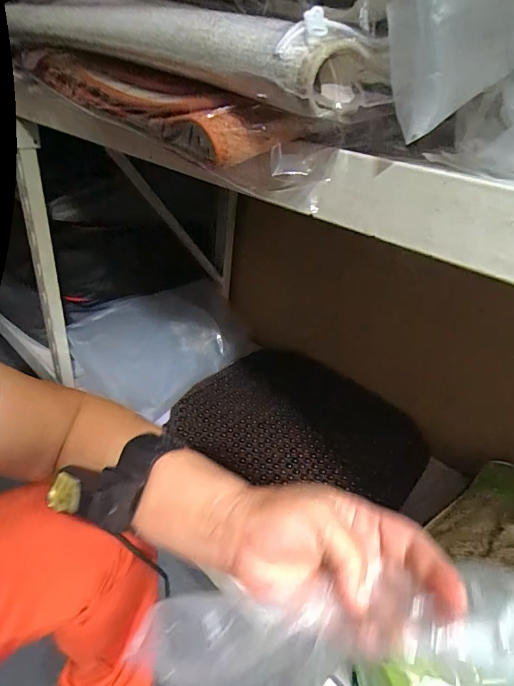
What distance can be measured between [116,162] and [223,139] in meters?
0.674

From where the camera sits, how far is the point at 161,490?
0.930 ft

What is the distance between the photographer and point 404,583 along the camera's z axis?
22.5 cm

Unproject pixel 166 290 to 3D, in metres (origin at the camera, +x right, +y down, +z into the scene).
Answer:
(-0.220, -0.128, 0.988)

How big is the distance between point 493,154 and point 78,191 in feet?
2.783

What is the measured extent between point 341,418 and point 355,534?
78.2cm

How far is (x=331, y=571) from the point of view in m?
0.222

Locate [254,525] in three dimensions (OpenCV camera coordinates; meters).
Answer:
(-0.001, 0.107, 0.238)

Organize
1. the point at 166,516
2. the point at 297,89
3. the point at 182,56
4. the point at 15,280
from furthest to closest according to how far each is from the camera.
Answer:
the point at 15,280 > the point at 182,56 > the point at 166,516 > the point at 297,89

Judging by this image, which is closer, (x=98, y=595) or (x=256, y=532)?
(x=256, y=532)

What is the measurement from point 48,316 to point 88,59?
53.8cm

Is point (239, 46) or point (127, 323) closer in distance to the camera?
point (239, 46)

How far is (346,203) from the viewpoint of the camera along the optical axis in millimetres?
292

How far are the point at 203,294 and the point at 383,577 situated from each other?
2.902 ft

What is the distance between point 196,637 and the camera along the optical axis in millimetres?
239

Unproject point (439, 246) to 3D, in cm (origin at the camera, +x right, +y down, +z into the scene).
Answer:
(11.6, -6.1, 25.8)

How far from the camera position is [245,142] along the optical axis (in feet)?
0.898

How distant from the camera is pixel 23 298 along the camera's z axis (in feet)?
3.276

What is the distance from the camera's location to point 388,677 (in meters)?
0.460

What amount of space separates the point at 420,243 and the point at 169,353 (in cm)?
67.2

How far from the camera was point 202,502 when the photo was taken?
26.7cm

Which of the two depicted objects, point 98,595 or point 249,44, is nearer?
point 249,44

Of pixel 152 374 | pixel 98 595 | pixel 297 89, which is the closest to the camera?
pixel 297 89
